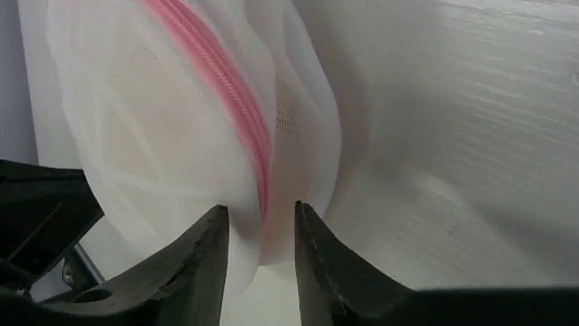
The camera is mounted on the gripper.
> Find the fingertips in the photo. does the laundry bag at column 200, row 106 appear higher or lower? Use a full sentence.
In the photo, the laundry bag at column 200, row 106 appears higher than the fingertips.
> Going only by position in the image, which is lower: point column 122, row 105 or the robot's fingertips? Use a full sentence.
The robot's fingertips are lower in the image.
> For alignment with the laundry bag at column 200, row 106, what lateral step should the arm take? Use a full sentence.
Taken left-right from the claw, the laundry bag is located 1.9cm left.
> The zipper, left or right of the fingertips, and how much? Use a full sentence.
In the left-right direction, the zipper is displaced from the claw by 2.1cm left.
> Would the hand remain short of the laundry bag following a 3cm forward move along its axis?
no
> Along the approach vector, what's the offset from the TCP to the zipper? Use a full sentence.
Measured along the approach axis, the fingertips are short of the zipper by 3.1cm.
